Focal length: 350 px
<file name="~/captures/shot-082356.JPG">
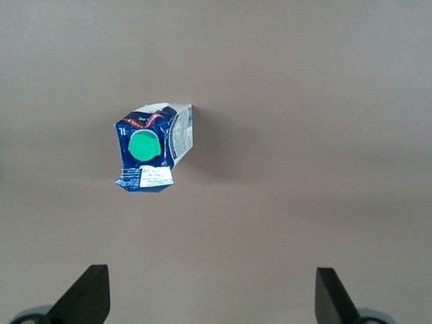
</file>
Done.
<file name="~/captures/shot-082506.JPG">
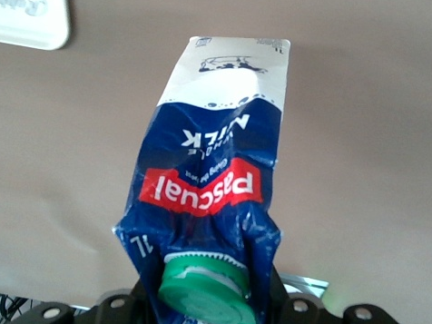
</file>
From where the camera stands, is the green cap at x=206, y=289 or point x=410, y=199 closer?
The green cap at x=206, y=289

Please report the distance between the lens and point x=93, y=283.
About 755 mm

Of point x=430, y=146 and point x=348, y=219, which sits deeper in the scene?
Point x=348, y=219

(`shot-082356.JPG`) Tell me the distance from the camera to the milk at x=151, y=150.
About 380 mm

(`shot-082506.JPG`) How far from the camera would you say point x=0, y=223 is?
About 677 mm

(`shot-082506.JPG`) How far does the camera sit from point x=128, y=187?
About 579 mm

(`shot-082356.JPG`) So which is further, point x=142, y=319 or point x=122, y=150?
Point x=142, y=319

